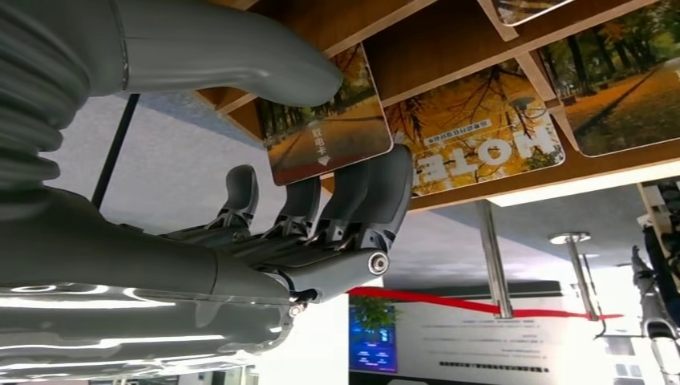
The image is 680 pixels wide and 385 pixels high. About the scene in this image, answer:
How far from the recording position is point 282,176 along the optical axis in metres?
0.138

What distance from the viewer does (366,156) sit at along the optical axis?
12.1 cm

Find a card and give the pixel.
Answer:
(325, 140)
